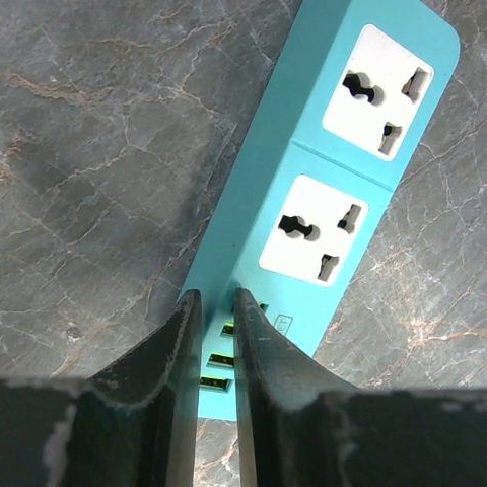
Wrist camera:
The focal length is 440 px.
Operator: For the free white outlet at pixel x=386, y=80 to switch to the other side of the gripper, must it move right or left in the camera's view?
Robot: Left
Operator: If I draw an arrow from the free white outlet at pixel x=386, y=80 to the gripper, does it point right or left?
Robot: Left
Operator: Which half of the photo should I crop off to remove the teal power strip at pixel x=326, y=151, right or left?
Robot: Right
Operator: Is the left half of the image free of the teal power strip at pixel x=326, y=151?
Robot: Yes
